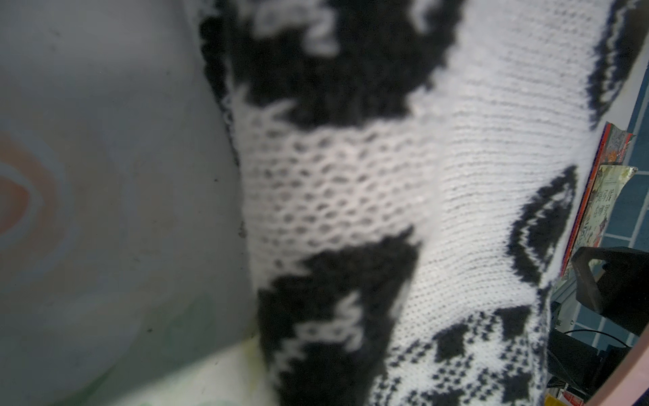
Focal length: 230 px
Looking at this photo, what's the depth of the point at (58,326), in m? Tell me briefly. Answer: Depth: 0.069 meters.
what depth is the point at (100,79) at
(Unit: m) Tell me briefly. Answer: 0.062 meters, roughly.
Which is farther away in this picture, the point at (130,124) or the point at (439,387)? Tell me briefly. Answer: the point at (439,387)
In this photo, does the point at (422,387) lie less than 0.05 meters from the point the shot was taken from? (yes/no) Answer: no
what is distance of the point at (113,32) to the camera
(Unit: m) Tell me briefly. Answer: 0.061 meters or so.
